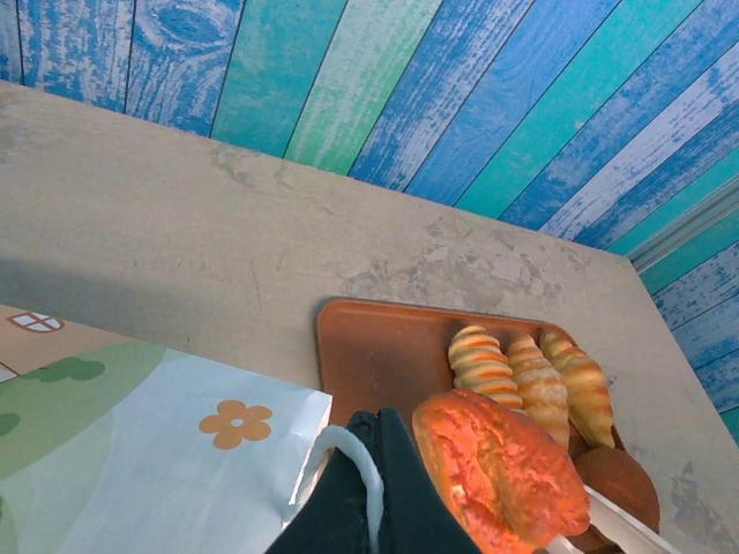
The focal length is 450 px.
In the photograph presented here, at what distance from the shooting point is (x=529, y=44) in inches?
20.85

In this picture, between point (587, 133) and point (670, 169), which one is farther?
point (670, 169)

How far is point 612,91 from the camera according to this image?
601mm

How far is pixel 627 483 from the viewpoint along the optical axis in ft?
1.483

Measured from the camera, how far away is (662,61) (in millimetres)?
575

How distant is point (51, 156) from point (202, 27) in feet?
0.644

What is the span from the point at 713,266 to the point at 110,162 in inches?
37.50

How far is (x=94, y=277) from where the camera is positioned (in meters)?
0.375

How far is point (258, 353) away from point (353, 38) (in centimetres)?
35.3

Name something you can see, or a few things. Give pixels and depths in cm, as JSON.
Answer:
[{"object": "tray", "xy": [375, 359], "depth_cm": 45.7}]

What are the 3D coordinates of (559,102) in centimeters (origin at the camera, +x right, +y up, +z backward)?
(25.2, 23.6, -60.2)

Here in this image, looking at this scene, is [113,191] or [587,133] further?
[587,133]

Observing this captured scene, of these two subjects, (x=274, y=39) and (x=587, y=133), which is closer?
(x=274, y=39)

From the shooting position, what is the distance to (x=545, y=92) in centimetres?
58.7

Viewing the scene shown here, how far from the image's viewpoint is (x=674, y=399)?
670 millimetres

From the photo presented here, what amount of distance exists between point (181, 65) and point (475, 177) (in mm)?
423

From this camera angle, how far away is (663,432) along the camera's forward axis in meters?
0.611

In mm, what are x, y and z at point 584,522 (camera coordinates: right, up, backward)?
(133, -152, -277)
